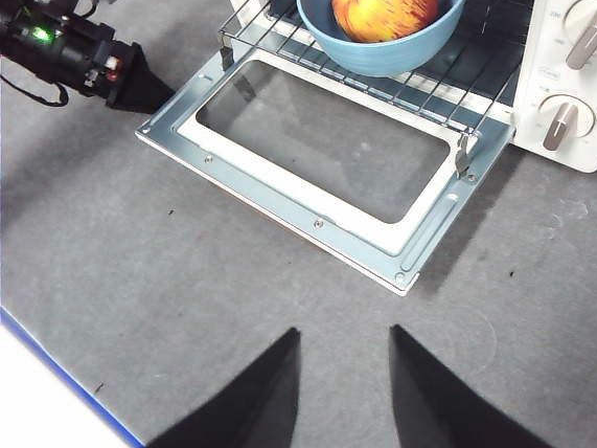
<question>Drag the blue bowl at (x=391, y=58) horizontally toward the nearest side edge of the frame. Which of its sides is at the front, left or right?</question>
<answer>right</answer>
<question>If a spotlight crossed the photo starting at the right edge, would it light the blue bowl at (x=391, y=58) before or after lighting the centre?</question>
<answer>before</answer>
